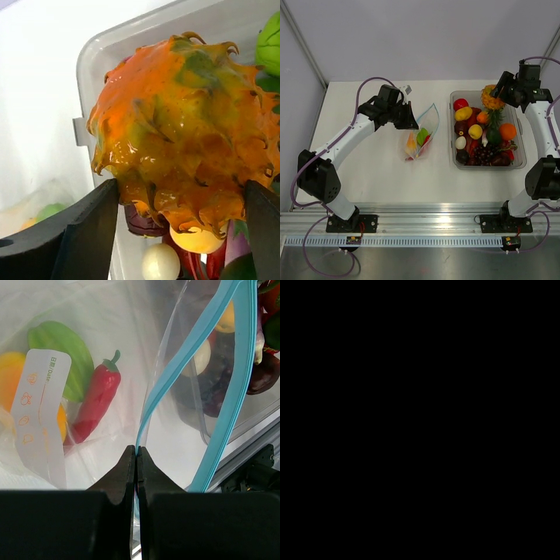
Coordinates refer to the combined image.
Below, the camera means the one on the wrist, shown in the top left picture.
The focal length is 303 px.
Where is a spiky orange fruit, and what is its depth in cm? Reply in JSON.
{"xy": [182, 128], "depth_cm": 13.2}
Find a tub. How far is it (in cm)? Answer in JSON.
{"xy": [89, 51], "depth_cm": 35.3}
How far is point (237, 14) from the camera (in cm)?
32.4
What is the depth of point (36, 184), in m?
0.507
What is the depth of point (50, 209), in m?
0.486
